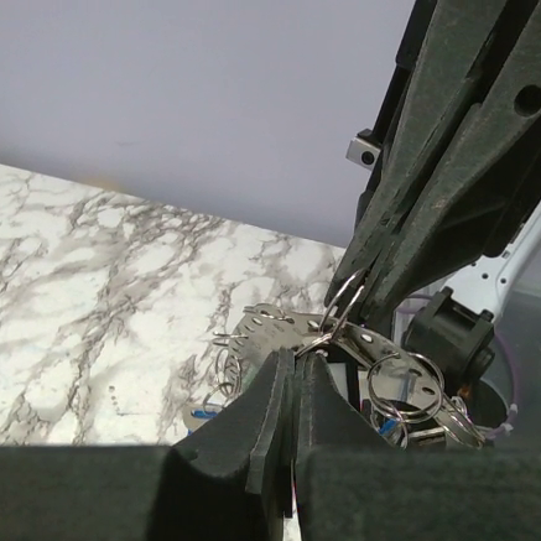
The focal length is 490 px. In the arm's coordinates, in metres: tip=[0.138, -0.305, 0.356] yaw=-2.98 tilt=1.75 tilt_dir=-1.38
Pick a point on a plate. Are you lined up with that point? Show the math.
Plate: pixel (274, 324)
Going straight down, the gripper lands: below the image
Gap right in the image ≈ -0.009 m
Gap up in the image ≈ 0.019 m
Image right, in the arm's axes = (cos(yaw), sin(yaw)) = (cos(-2.98), sin(-2.98)) = (-0.987, -0.161)
Image up, in the arm's axes = (-sin(yaw), cos(yaw)) = (0.161, -0.987)
Move = gap right × image right + gap up × image up = -0.009 × (-0.987, -0.161) + 0.019 × (0.161, -0.987) = (0.012, -0.017) m
Target = tip + move = (0.138, -0.305) + (0.012, -0.017) = (0.150, -0.322) m
Length of the move = √(0.012² + (-0.017)²) = 0.021 m
Lined up (within 0.02 m)? 0.021 ≥ 0.02, so no
